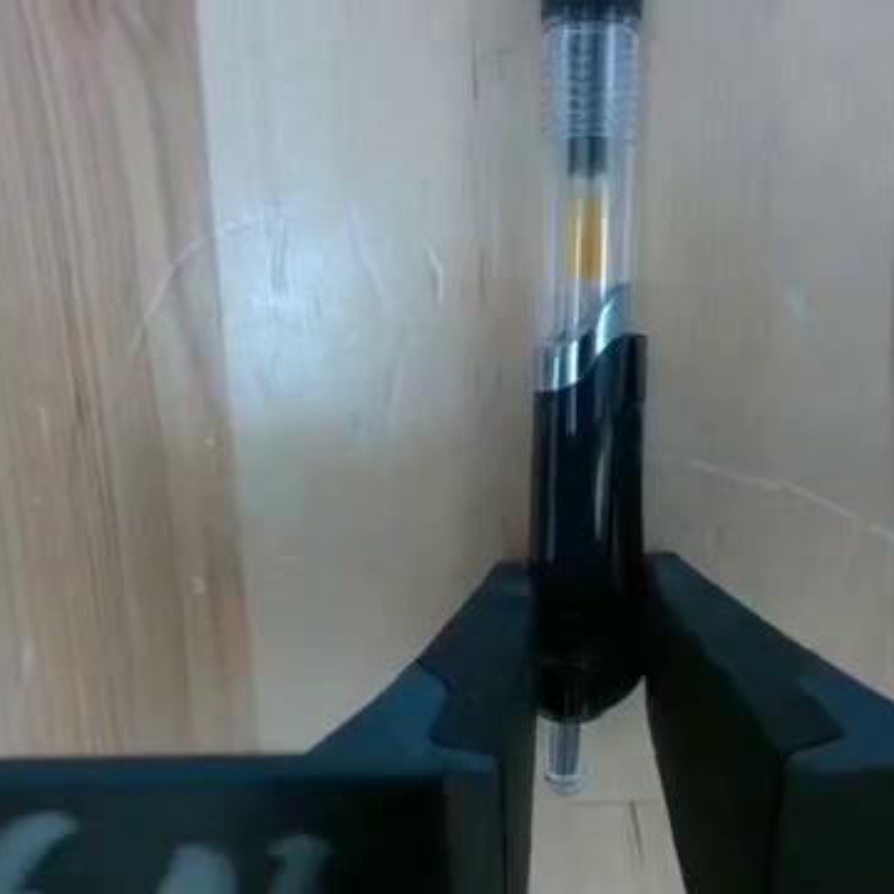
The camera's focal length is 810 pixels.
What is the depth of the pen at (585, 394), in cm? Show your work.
Actual span ≈ 1.3 cm
Opposite edges: (536, 394), (645, 395)
Apparent span = √((645 − 536)² + (395 − 394)²) = 109 px
Distance from the camera = focal length × actual span ÷ apparent span = 810 × 1.3 ÷ 109 = 9.7 cm
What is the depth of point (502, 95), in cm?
9.5
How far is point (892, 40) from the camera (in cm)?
9.3
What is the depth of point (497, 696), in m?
0.068
